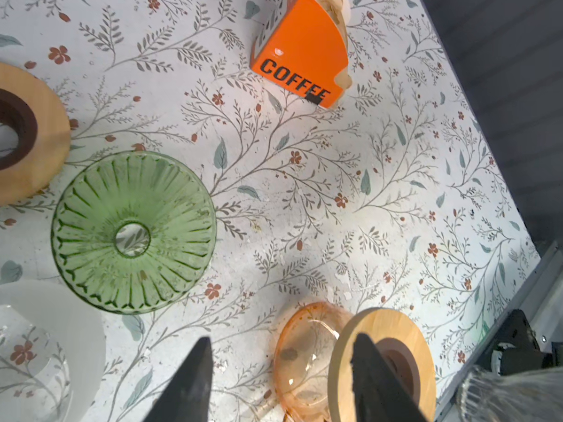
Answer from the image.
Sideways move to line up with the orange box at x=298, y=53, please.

right by 2cm

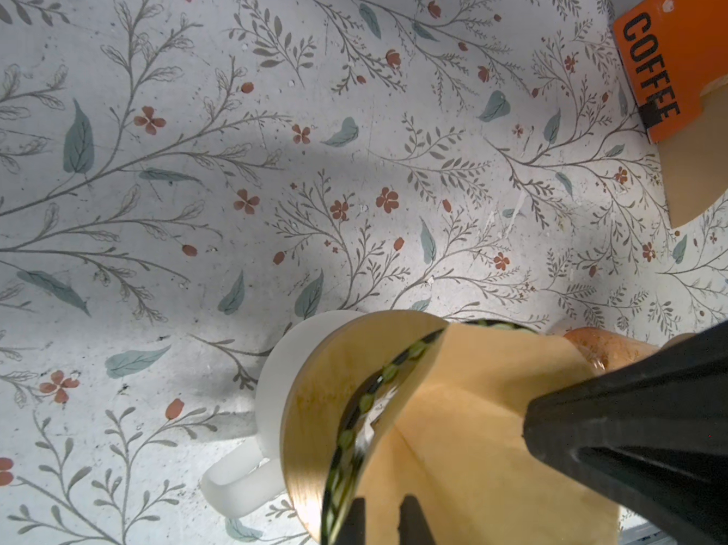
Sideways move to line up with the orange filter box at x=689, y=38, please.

right by 26cm

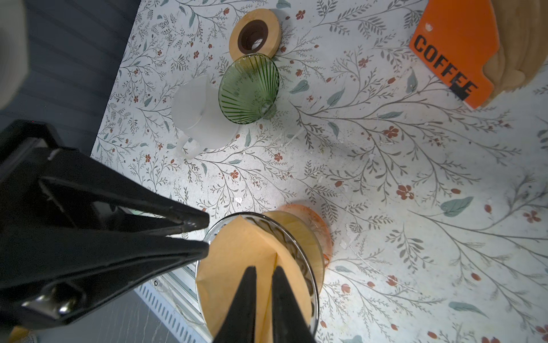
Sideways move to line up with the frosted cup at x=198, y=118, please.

left by 10cm

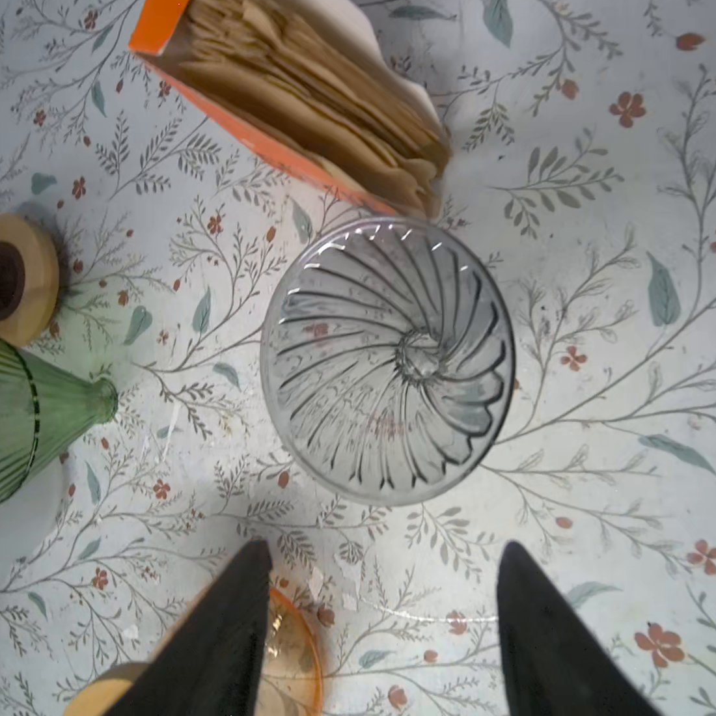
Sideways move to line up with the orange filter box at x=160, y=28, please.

left by 9cm

